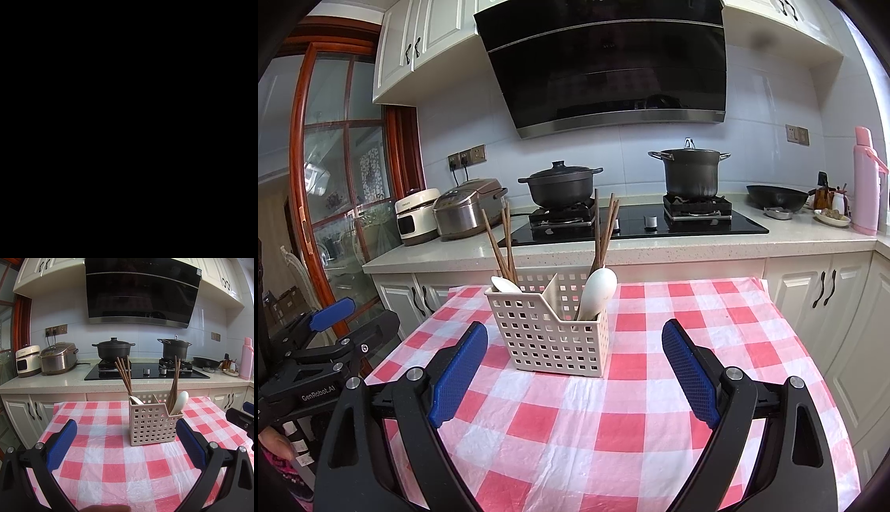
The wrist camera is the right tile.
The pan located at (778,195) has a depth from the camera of 69.2 centimetres.
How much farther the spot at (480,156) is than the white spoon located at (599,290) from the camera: 84.6 centimetres.
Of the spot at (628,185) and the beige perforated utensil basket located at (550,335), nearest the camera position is the beige perforated utensil basket located at (550,335).
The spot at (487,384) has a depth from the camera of 32.9 centimetres.
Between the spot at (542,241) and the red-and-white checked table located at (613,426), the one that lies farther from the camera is the spot at (542,241).
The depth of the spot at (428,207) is 96.5 centimetres.
